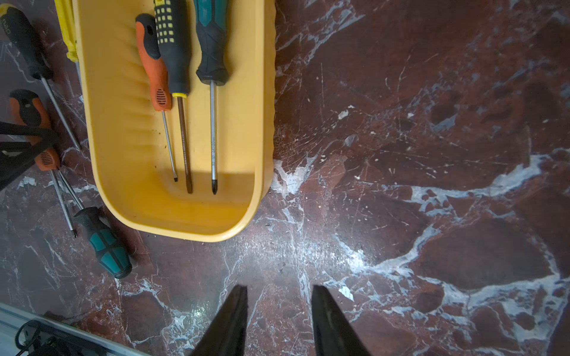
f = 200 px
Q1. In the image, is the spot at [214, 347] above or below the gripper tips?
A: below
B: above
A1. A

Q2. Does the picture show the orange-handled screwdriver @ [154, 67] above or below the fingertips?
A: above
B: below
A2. A

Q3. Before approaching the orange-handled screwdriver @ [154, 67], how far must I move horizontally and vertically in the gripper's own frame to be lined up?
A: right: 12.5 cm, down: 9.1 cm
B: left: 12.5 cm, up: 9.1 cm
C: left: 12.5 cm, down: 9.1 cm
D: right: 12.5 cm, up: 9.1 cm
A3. B

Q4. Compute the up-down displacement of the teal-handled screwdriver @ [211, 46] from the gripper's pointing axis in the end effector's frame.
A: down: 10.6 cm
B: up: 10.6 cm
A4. B

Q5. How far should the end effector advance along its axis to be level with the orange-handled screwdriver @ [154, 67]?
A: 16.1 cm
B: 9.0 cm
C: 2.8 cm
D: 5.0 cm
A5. A

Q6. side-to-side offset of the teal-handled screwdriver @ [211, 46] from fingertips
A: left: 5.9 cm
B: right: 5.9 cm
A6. A

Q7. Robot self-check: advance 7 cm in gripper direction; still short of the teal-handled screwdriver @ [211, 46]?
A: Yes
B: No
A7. A

